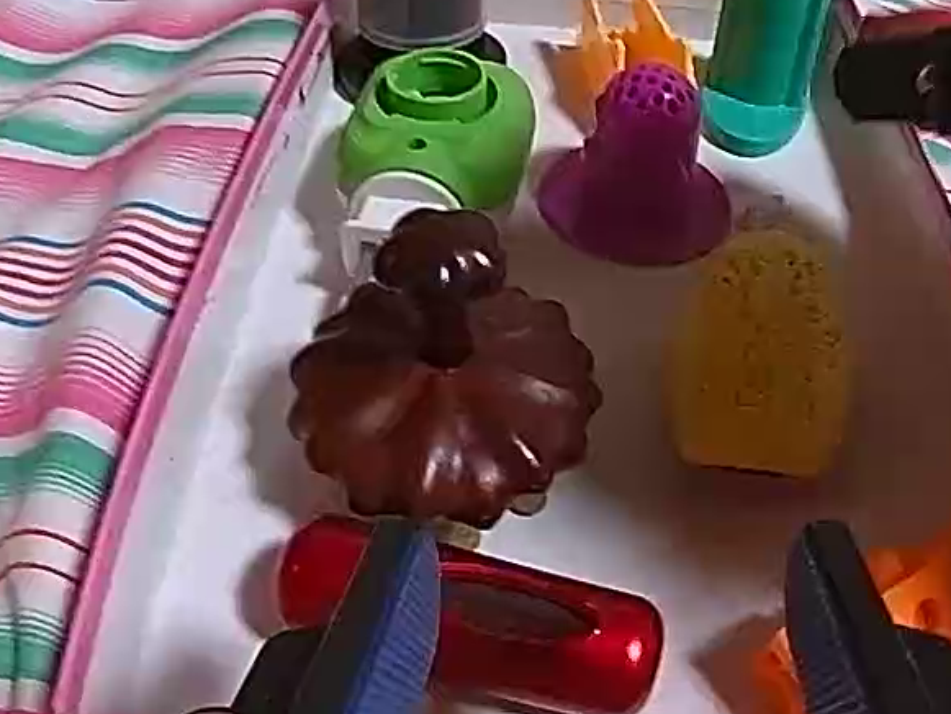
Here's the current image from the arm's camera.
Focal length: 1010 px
Q: After releasing the brown pumpkin located at (446, 390), which way in the camera image should the wrist move to get to the yellow sponge located at (763, 346), left or right?
A: right
Q: If the yellow sponge located at (763, 346) should be pushed away from the brown pumpkin located at (446, 390), do the fingers go on its right or left side in the camera image?
A: left
